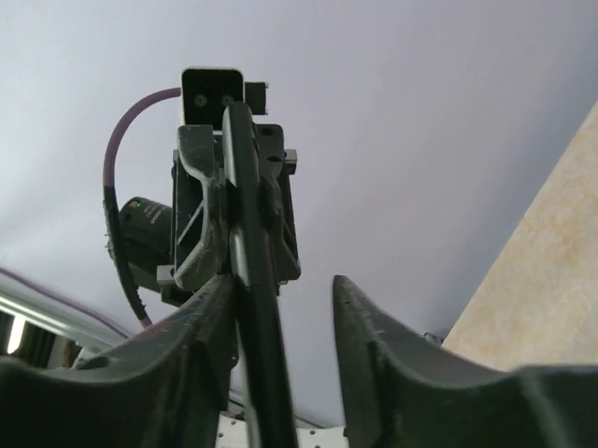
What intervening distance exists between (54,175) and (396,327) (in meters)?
0.778

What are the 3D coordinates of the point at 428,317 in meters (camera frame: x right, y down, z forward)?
(0.236, 0.171, 0.737)

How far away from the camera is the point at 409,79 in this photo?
0.616m

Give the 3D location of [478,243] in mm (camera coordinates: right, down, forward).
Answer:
(304, 32, 684)

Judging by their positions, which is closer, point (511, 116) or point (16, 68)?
point (511, 116)

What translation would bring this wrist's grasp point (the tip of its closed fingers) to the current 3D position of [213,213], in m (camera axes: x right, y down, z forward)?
(-0.027, -0.025, 0.003)

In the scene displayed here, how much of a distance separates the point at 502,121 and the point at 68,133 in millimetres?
712

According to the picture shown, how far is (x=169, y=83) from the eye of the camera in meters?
0.648

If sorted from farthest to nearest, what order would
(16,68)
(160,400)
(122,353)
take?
(16,68), (122,353), (160,400)

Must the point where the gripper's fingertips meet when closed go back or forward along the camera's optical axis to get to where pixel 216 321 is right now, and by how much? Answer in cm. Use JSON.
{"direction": "back", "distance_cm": 4.9}

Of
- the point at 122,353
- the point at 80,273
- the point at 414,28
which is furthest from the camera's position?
the point at 80,273

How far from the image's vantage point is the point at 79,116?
0.675 m

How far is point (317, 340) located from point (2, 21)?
0.761 meters

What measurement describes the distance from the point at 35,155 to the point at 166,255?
565 mm

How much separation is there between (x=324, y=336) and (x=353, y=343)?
27.67 inches

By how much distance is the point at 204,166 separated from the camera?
8.39 inches

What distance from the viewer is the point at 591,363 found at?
388mm

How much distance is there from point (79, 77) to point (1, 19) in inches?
5.82

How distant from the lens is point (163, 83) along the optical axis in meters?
0.648

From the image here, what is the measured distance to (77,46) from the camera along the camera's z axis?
64.0cm

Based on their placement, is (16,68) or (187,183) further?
(16,68)

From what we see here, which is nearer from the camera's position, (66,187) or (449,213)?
(449,213)

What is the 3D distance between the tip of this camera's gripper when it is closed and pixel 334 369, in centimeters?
69.4

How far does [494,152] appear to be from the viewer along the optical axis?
63.7 centimetres

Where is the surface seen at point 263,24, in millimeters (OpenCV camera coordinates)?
(-53, -302, 610)

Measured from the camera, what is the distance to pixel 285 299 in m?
0.752

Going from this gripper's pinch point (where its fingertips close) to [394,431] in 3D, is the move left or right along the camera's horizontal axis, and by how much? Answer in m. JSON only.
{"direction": "right", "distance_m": 0.019}
